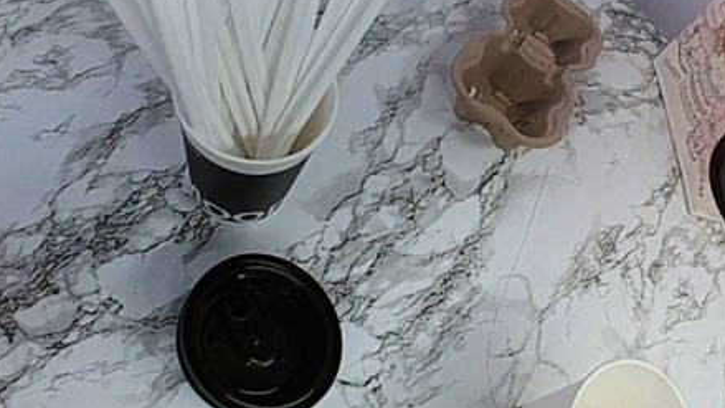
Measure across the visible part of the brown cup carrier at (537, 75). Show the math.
True span ≈ 9.4 cm
Edges: (483, 34), (571, 101)
Span in the image = √((571 - 483)² + (101 - 34)²) = 111 px
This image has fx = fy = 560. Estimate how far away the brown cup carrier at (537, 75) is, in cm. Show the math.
Distance = focal length · true span / span in the image = 560 · 9.4 / 111 = 47.4 cm
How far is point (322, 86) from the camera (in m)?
0.283
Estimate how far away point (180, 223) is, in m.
0.331
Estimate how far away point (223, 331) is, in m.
0.273
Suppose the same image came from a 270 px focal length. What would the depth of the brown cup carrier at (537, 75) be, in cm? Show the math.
Distance = focal length · true span / span in the image = 270 · 9.4 / 111 = 22.9 cm
